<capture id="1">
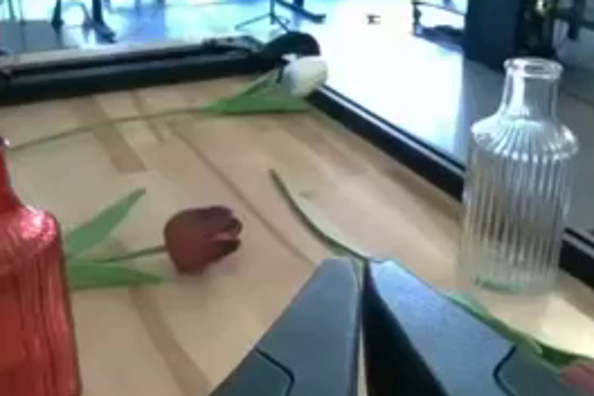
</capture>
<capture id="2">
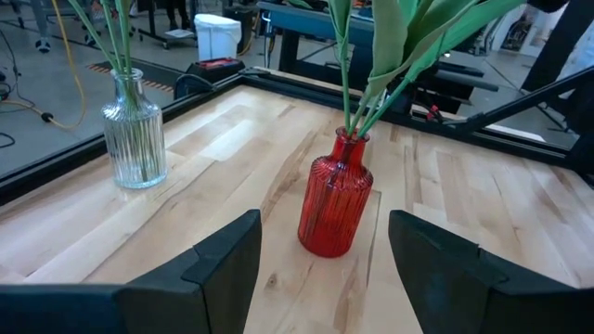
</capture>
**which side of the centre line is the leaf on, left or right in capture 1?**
left

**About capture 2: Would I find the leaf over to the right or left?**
right

